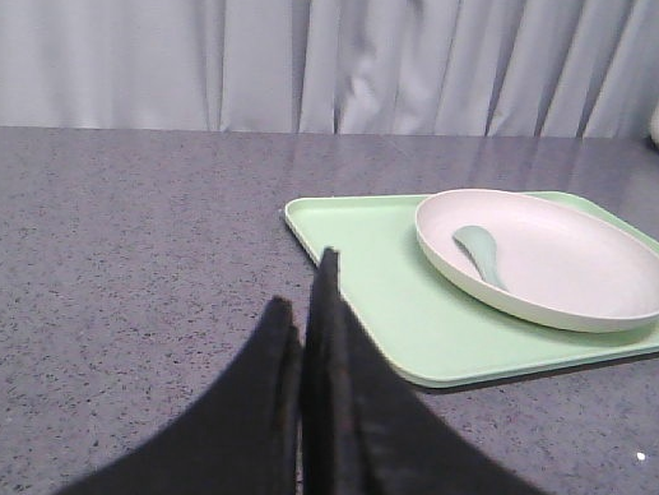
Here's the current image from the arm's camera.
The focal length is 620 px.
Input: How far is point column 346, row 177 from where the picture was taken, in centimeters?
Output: 72.1 cm
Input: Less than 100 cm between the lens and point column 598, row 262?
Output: Yes
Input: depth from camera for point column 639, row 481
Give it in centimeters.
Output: 37.6 cm
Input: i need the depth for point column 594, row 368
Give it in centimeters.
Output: 46.7 cm
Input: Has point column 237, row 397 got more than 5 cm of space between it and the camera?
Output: Yes
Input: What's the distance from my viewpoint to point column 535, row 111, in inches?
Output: 38.6 in
